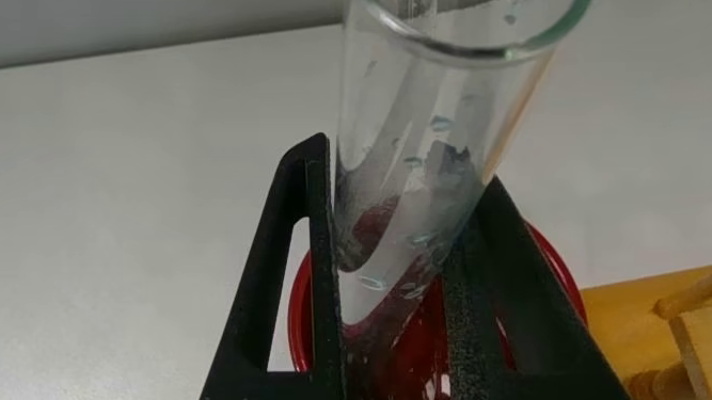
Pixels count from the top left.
From the camera's point of view, is the spot at pixel x=701, y=150 or the spot at pixel x=605, y=336 farther away? Answer: spot at pixel x=701, y=150
Could you tell me how far apart the spot at pixel x=701, y=150 and the spot at pixel x=698, y=59 really are? In inches, please. Just the number. Answer: 2.1
nearer the camera? the spot at pixel x=119, y=385 or the spot at pixel x=89, y=125 Answer: spot at pixel x=119, y=385
Depth reading at the spot at pixel x=675, y=53? In inches, please. Just the number. Answer: 13.8
